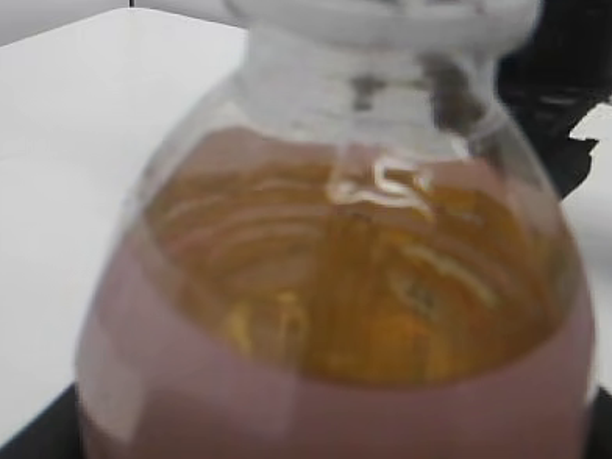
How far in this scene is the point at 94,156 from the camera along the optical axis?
435 mm

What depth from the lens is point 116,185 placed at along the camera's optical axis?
0.41 m

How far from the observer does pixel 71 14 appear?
675 mm

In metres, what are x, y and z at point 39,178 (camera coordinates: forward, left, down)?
(0.407, 0.140, -0.027)

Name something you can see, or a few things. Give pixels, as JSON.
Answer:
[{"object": "bottle", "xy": [345, 358]}]

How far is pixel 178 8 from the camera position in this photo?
69.8cm

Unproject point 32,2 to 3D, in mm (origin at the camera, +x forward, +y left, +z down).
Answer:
(636, 228, -189)

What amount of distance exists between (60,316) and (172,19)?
1.325 ft

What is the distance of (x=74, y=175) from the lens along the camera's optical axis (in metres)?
0.41

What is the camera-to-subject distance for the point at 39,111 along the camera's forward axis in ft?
1.56

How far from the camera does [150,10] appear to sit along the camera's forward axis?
0.71 meters

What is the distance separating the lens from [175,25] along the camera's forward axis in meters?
0.65
